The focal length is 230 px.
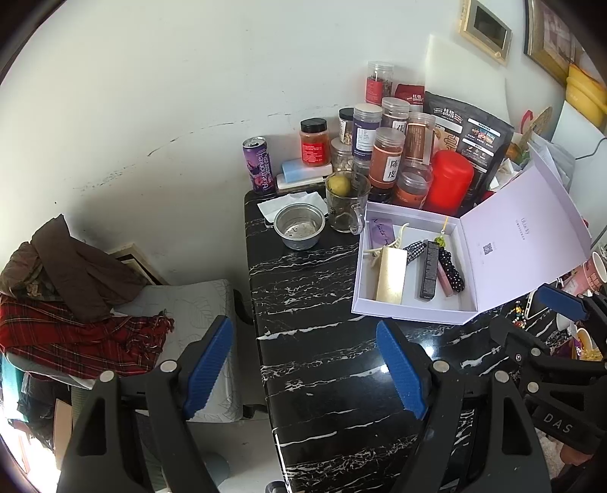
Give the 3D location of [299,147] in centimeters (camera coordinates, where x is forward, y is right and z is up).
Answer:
(53.5, -0.7, 27.1)

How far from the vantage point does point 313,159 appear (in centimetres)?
50.2

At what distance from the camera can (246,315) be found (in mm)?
1060

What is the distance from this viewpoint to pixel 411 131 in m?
0.38

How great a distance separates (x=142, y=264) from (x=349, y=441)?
2.760 ft

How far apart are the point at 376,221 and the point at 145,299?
2.590 feet

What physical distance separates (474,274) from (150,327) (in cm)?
90.3

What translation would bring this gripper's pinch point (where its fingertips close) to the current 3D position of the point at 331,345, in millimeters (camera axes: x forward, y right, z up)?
(228, 47, -110)

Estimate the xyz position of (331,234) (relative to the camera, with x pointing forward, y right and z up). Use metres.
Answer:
(0.488, 0.060, 0.046)

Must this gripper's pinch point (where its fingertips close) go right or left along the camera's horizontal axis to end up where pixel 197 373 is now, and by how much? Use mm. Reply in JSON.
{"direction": "left", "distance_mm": 40}

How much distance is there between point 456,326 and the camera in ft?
1.15

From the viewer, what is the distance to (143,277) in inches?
28.78

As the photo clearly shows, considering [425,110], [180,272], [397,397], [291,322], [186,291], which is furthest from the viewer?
[180,272]

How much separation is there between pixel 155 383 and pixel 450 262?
0.49m

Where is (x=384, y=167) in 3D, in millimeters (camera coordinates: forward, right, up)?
(406, 156, 171)

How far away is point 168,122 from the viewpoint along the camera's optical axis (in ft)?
1.31

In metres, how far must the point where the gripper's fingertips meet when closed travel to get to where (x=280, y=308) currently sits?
0.28

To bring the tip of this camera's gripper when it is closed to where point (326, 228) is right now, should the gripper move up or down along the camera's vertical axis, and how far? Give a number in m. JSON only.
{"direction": "up", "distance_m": 0.096}

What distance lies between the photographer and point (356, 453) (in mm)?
251

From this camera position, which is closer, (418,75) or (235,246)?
(418,75)

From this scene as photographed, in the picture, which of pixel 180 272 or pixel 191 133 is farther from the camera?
pixel 180 272

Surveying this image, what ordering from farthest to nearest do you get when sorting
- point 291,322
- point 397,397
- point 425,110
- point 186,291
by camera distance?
point 186,291 > point 425,110 > point 291,322 > point 397,397

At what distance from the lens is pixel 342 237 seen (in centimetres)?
48.2

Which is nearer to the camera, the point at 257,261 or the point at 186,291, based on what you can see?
the point at 257,261

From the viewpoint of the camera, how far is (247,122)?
0.45m

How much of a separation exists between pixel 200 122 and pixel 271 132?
16.8 centimetres

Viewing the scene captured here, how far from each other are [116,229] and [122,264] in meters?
0.13
